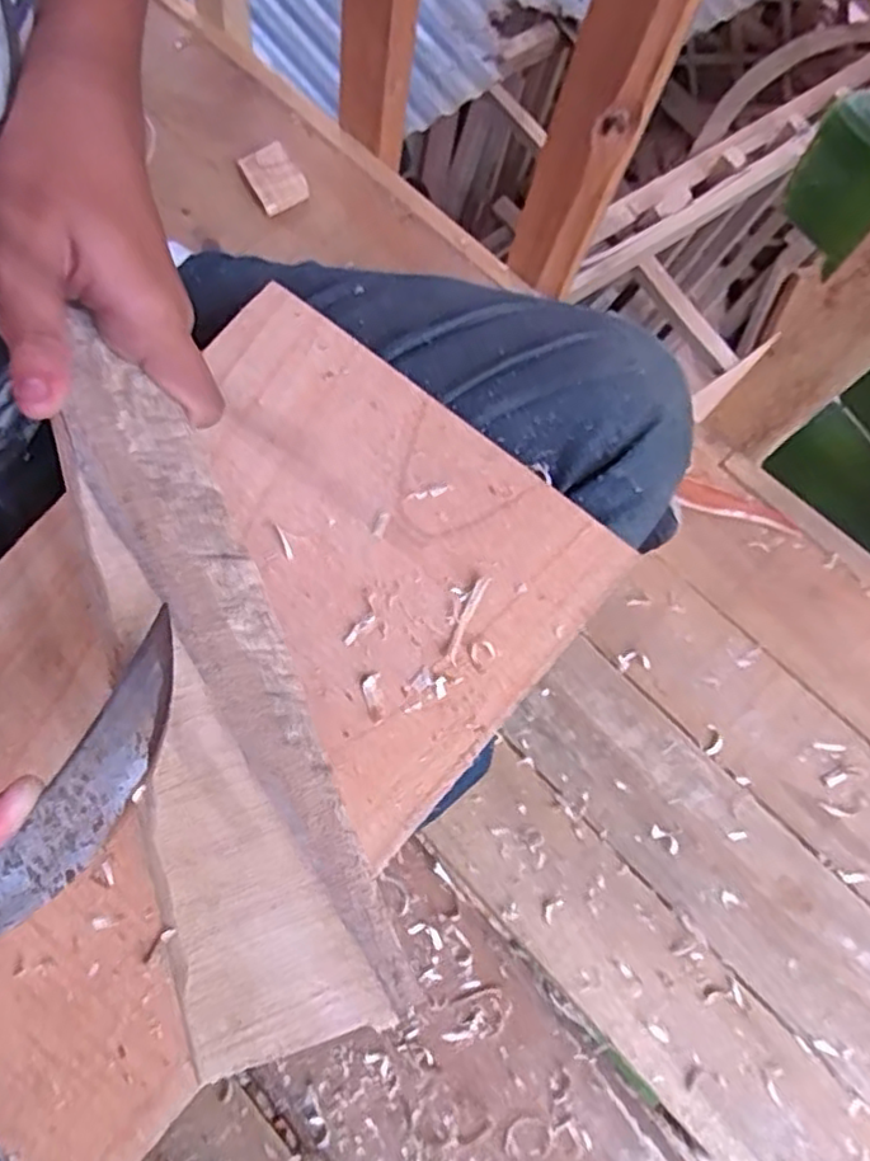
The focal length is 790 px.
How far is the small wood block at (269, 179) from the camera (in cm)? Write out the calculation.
Edges: (257, 149), (292, 209)
True size ≈ 5.9 cm
Size in the image = sqrt((292 - 257)^2 + (209 - 149)^2) = 69 px
Depth = focal length * true size / size in the image = 790 * 5.9 / 69 = 67.6 cm
